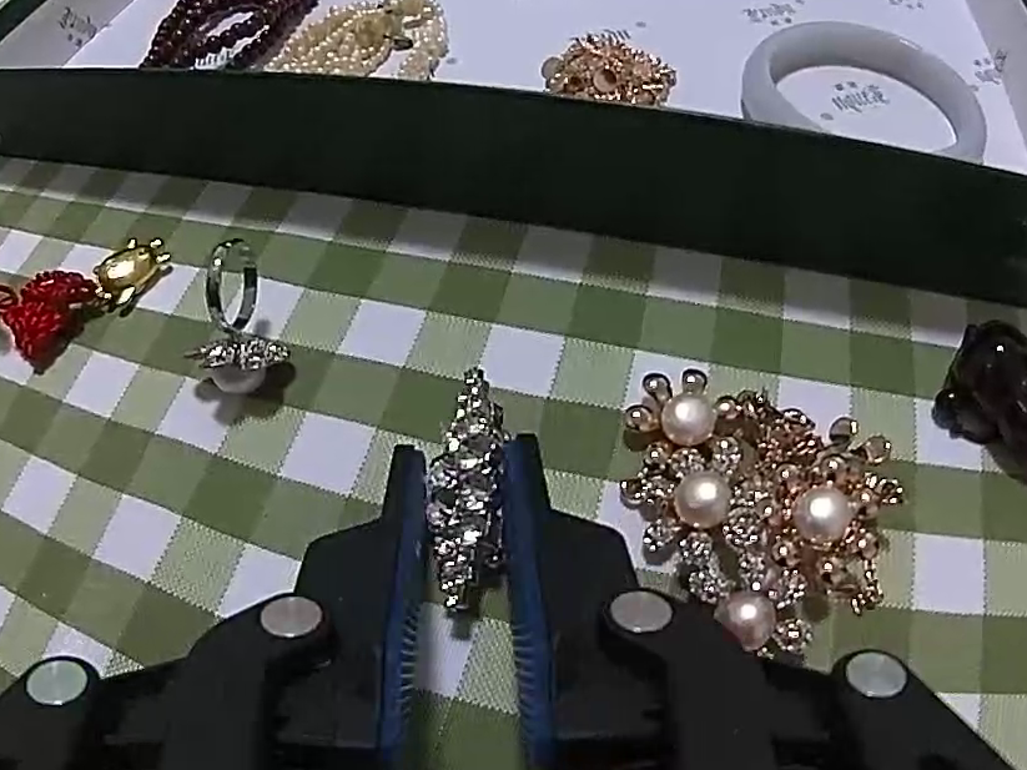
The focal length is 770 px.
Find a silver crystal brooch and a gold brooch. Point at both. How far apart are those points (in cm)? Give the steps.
Silver crystal brooch: pixel (466, 511), depth ~ 12.0 cm
Gold brooch: pixel (609, 70), depth ~ 19.6 cm
Gap in the image plane ~ 10.1 cm
Depth gap = 19.6 - 12.0 = 7.6 cm
Total distance = sqrt(gap in the image plane**2 + depth gap**2) = sqrt(10.1**2 + 7.6**2) = 12.6 cm
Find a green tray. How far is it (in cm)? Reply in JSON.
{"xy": [484, 174], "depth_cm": 16.4}
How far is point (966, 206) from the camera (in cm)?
12.5
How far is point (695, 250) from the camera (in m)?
0.162
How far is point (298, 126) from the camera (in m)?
0.170
